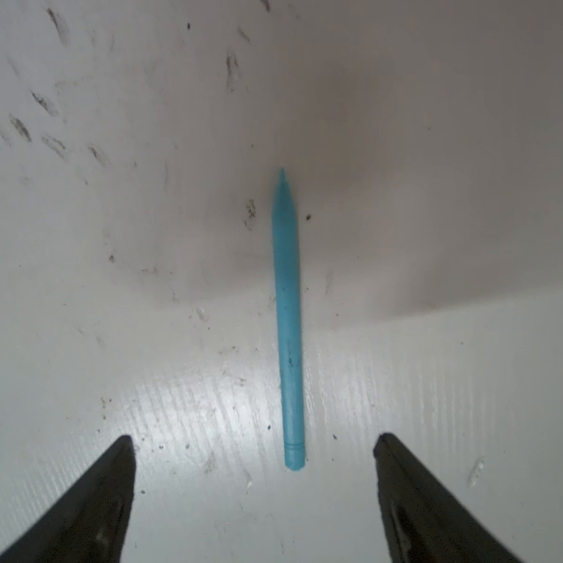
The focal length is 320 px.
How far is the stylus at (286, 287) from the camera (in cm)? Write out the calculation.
Physical size ≈ 12.0 cm
Edge pixels: (281, 169), (296, 470)
Size in pixels = sqrt((296 - 281)^2 + (470 - 169)^2) = 301 px
Distance = focal length * physical size / size in pixels = 320 * 12.0 / 301 = 12.8 cm
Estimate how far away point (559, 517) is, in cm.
13.9
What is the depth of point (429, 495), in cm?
7.2
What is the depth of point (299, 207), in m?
0.12
